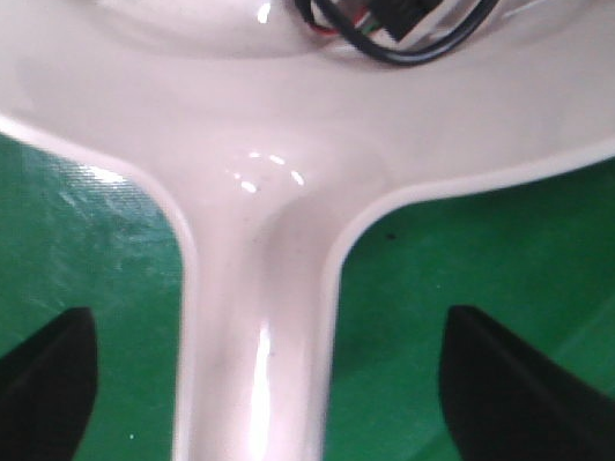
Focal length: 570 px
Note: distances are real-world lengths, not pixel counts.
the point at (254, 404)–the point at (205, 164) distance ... 5 cm
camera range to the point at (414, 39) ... 15 cm
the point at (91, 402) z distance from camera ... 12 cm
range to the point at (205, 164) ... 12 cm
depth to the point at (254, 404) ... 12 cm
